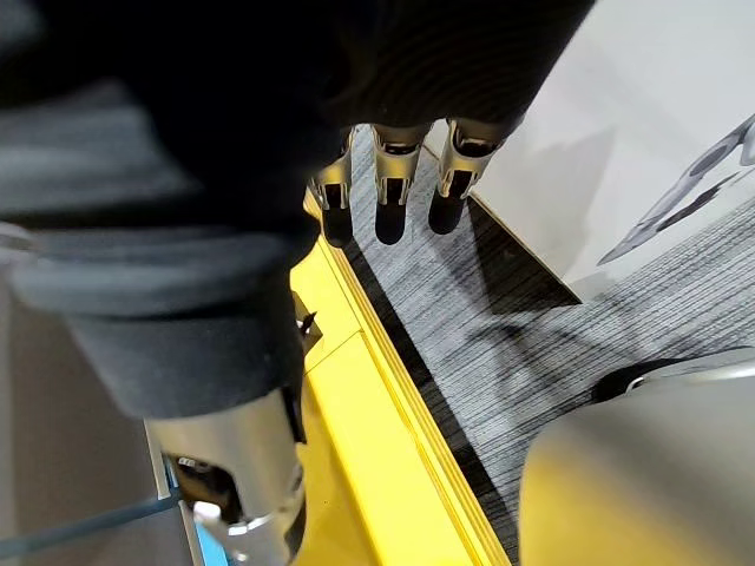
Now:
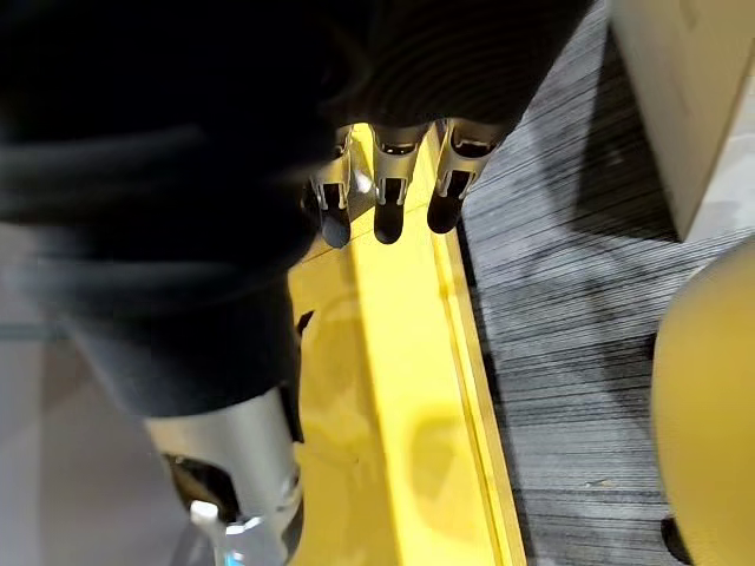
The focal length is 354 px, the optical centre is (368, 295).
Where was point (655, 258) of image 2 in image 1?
[567, 321]
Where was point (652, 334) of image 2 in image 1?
[594, 386]
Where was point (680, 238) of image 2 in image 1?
[578, 300]
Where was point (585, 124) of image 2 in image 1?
[470, 231]
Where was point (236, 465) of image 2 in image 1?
on the gripper
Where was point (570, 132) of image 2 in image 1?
[461, 240]
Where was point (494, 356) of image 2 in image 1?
[473, 445]
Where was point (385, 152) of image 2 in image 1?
on the gripper
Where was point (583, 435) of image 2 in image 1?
hidden
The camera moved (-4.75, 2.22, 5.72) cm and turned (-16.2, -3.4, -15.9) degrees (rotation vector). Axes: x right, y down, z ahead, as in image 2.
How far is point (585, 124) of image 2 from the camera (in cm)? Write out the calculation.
Same point in image 1: (470, 231)
Lens distortion: small
With the camera's turn undone = (470, 231) rotated by (16.2, 3.4, 15.9) degrees = (533, 156)
Parallax in x = 533 - 585 = -52 px
Pixels from centre = 533 - 368 = 165 px
Depth = (focal length * move right - pixels from centre * move ahead) / parallax = (354 * (-4.75) - 165 * 5.72) / (-52) = (-1681.5 - 943.8) / (-52) = -2625.3 / (-52) = 50.5 cm
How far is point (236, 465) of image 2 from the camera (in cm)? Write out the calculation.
Same point in image 1: it moves with the camera, so can't triangulate
Depth by eye ~ 6.5 cm
